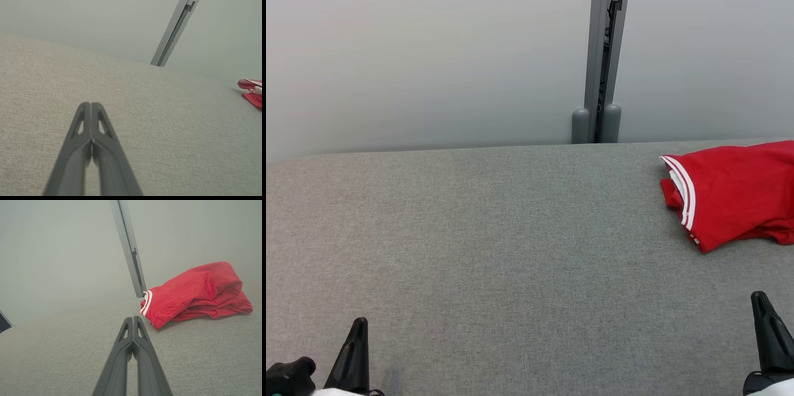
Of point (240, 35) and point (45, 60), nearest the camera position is point (45, 60).
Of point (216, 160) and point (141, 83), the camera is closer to point (216, 160).
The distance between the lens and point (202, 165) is 264 millimetres.
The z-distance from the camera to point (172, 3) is 666 millimetres.
